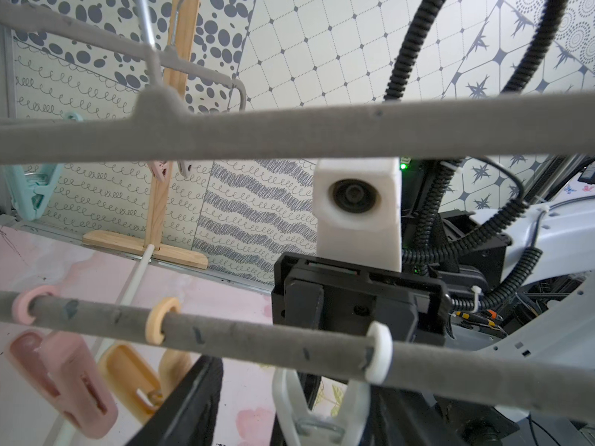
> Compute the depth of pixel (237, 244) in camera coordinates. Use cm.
56.1 centimeters
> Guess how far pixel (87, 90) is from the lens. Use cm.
39.8 centimeters
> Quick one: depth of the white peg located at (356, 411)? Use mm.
85 millimeters
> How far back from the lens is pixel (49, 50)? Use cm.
37.0 centimeters
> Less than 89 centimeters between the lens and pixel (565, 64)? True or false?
true
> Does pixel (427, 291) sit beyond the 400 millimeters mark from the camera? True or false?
false
